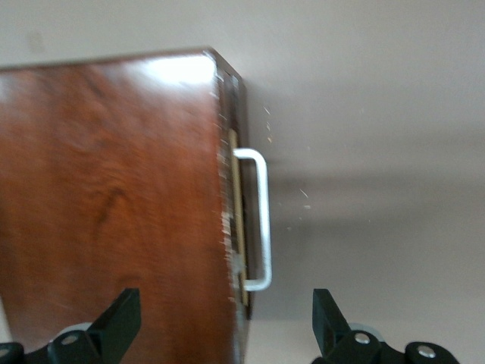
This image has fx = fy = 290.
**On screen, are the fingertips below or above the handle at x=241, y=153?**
below

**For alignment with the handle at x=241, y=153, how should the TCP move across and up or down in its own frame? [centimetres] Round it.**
1 cm to the right and 8 cm up

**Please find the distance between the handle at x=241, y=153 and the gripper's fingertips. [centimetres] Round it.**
17 cm

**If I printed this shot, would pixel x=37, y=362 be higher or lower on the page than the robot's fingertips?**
lower

